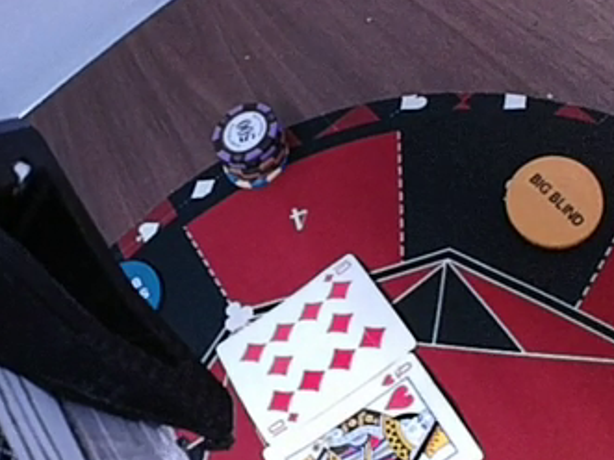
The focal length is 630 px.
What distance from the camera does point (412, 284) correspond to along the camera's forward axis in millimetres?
302

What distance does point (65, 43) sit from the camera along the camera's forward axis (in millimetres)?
510

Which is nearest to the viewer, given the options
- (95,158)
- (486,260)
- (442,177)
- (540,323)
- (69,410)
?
(69,410)

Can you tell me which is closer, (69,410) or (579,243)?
(69,410)

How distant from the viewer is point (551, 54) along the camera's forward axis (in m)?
0.334

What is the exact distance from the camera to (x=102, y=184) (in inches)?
15.99

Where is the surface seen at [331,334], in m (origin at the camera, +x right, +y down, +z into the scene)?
(0.012, 0.050, 0.299)

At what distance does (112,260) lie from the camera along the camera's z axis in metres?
0.124

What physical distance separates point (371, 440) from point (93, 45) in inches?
15.24

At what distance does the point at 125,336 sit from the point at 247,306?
211 millimetres

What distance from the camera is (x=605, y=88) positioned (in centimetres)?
31.4

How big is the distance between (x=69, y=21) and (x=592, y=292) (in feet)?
1.509

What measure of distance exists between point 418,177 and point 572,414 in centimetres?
14.3

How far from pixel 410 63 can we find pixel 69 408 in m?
0.316

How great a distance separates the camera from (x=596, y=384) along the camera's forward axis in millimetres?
252

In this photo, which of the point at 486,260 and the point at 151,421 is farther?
the point at 486,260

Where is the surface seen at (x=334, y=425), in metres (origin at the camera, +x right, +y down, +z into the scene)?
(0.014, 0.090, 0.282)

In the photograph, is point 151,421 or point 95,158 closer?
point 151,421

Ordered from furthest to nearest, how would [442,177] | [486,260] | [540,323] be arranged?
[442,177] > [486,260] > [540,323]

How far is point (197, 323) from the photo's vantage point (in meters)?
0.331

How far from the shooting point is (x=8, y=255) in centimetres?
8.5

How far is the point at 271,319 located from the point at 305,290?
0.023m

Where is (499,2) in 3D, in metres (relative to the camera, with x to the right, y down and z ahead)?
(0.122, -0.138, 0.362)
